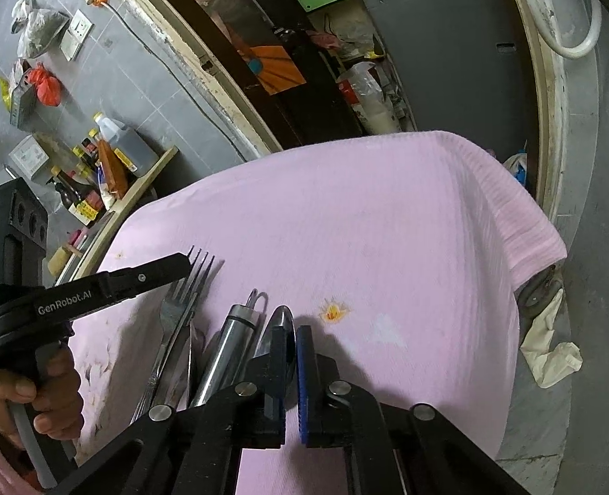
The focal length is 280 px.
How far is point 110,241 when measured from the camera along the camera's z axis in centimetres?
52.6

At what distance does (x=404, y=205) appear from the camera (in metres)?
0.147

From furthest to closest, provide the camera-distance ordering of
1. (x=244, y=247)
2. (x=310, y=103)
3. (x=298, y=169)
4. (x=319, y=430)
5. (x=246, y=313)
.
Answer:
(x=310, y=103), (x=298, y=169), (x=244, y=247), (x=246, y=313), (x=319, y=430)

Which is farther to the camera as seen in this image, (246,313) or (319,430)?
(246,313)

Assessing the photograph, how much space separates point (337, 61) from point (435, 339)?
5.178 feet

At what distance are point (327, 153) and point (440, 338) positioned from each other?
0.522 ft

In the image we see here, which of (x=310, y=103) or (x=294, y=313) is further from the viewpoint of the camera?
(x=310, y=103)

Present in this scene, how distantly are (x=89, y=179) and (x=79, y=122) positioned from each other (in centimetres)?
22.5

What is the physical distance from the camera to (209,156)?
27.54 inches

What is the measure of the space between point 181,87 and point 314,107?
879mm

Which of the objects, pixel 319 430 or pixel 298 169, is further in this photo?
pixel 298 169

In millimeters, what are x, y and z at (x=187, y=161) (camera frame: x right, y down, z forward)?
(-337, -258, 727)

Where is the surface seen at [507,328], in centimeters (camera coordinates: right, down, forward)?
(10.5, 3.9, 10.8)

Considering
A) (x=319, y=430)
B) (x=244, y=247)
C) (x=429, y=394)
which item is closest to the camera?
(x=319, y=430)

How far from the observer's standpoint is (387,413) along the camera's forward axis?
2.77 inches

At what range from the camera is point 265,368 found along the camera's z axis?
9.0 cm

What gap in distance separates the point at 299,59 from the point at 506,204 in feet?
4.132

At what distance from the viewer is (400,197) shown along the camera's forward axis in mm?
151

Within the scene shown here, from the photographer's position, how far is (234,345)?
132mm

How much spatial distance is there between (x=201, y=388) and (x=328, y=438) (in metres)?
0.082

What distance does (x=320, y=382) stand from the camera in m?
0.083

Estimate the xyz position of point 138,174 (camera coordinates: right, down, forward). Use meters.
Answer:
(-0.475, -0.219, 0.671)

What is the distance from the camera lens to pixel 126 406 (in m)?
0.151
